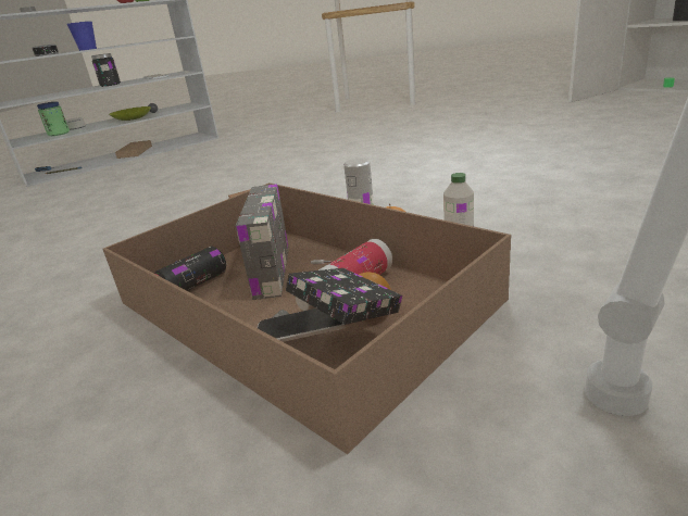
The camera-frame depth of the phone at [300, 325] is 73 cm.
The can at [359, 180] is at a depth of 121 cm.
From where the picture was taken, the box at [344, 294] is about 66 cm away.
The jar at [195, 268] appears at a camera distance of 95 cm.
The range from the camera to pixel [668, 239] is 47 cm.
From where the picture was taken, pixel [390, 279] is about 92 cm away.
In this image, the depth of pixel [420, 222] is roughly 88 cm.
